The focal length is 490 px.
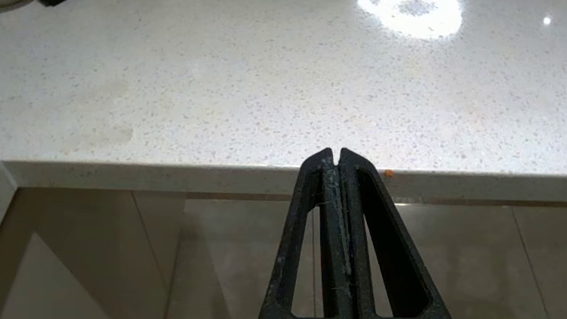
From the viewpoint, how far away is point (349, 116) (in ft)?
1.575

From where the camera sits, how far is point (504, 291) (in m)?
1.287

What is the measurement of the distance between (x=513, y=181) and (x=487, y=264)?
1009mm

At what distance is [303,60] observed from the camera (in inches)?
21.20

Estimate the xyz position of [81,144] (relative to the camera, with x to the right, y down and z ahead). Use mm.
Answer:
(-181, -13, 445)

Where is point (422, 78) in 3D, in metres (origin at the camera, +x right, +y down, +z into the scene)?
(0.145, -0.084, 0.521)

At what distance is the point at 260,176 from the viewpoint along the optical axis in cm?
43.8

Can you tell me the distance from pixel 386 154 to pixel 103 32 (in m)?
0.344

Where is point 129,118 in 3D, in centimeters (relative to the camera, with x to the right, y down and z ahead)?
(-14.6, -3.8, 47.1)

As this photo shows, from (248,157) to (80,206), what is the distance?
31.0 centimetres

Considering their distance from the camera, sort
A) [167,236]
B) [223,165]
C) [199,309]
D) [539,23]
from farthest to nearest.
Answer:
[199,309], [167,236], [539,23], [223,165]

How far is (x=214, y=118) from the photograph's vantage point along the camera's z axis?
47.3 cm

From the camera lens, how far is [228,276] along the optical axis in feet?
4.250

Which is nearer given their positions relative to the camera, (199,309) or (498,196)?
(498,196)

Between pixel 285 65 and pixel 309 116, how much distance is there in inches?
3.29

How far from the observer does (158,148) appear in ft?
1.454

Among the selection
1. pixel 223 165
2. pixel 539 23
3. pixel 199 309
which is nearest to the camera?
pixel 223 165

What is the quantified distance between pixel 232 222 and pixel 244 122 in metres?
0.975

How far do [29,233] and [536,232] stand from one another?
1361 millimetres

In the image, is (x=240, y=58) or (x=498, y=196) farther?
(x=240, y=58)

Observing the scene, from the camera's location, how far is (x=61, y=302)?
1.923 ft

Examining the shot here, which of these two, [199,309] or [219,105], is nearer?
[219,105]

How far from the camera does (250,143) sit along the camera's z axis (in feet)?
1.478
